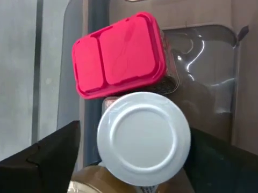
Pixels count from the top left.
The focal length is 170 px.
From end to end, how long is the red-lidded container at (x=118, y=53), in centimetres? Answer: Approximately 6.3 centimetres.
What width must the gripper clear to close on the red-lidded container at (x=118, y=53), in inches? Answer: Approximately 1.8 inches.
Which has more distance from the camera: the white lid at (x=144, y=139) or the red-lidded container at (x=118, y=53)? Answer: The red-lidded container.
